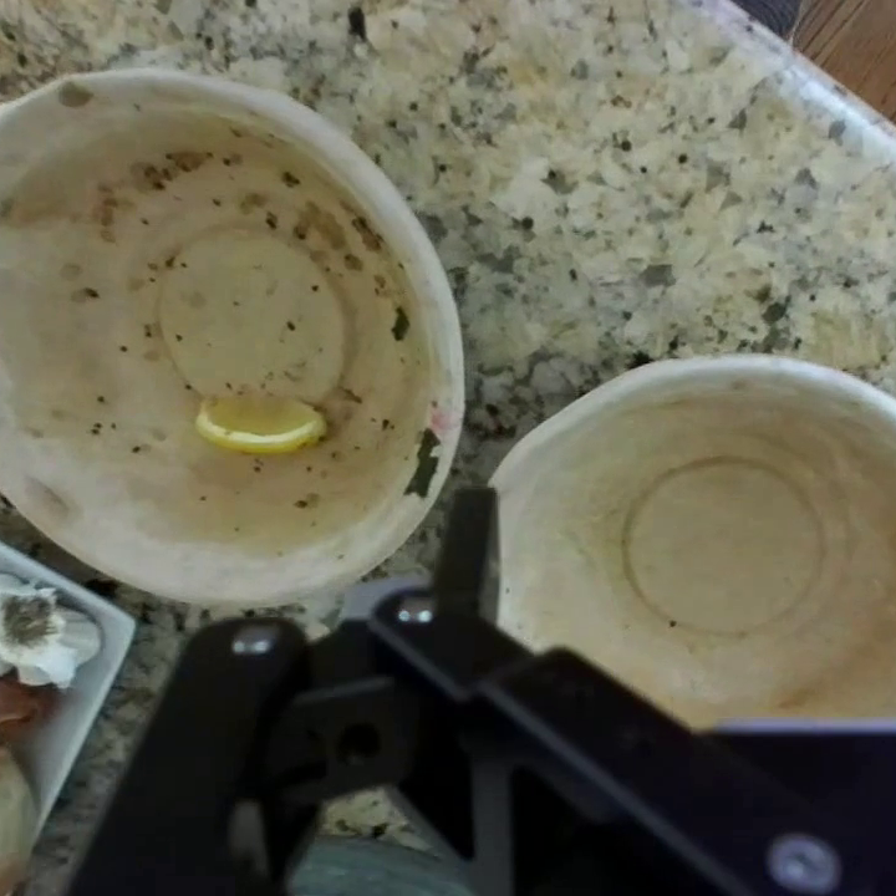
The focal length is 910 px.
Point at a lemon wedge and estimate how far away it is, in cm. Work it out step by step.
Location: (260, 426)
Opposite edges: (194, 421), (327, 428)
Apparent size = √((327 - 194)² + (428 - 421)²) = 133 px
Real size ≈ 5.8 cm
Distance = focal length × real size / apparent size = 910 × 5.8 / 133 = 39.7 cm
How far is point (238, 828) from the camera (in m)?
0.081
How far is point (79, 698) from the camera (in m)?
0.449
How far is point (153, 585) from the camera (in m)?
0.378
